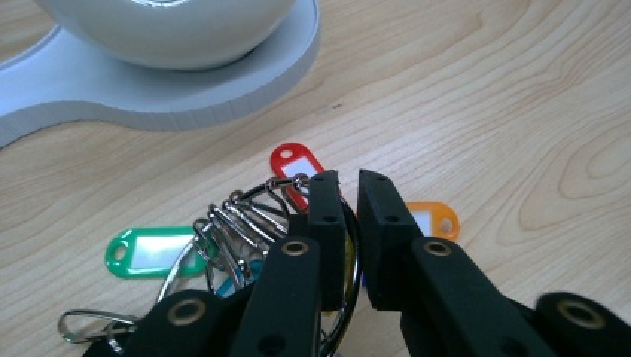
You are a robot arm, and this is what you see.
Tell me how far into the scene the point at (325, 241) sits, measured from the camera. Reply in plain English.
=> It's 7.7 cm away.
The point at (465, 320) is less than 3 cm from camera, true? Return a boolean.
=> false
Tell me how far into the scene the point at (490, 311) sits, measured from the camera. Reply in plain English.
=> Somewhere near 5.2 cm.
